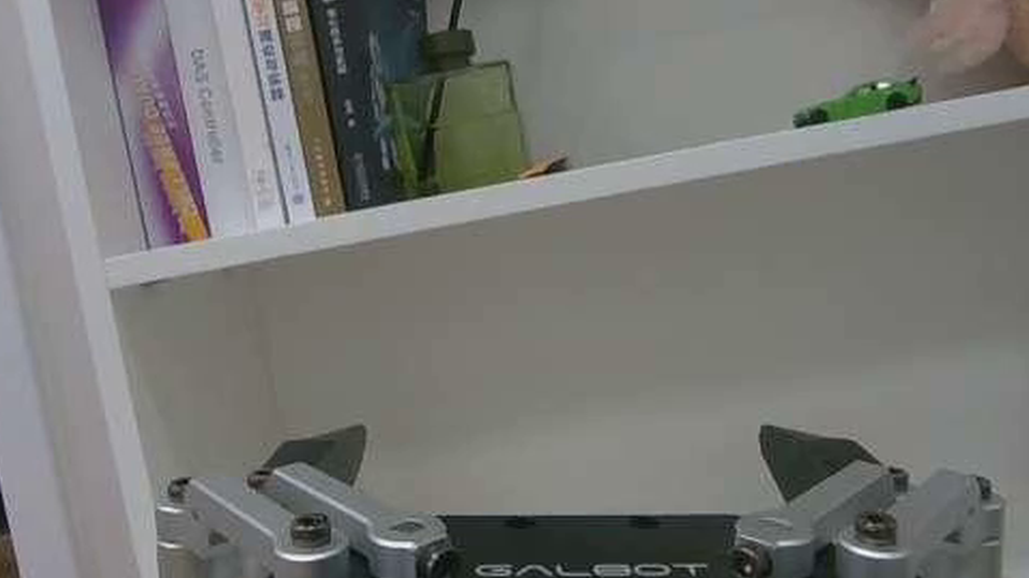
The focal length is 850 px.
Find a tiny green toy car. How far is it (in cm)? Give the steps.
Location: (873, 95)
Edges: (798, 113), (920, 88)
Apparent size = √((920 − 798)² + (113 − 88)²) = 125 px
Physical size ≈ 7.8 cm
Distance = focal length × physical size / apparent size = 850 × 7.8 / 125 = 53.0 cm
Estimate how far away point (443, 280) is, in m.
0.730
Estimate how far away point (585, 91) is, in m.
0.721
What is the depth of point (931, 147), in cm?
71.2
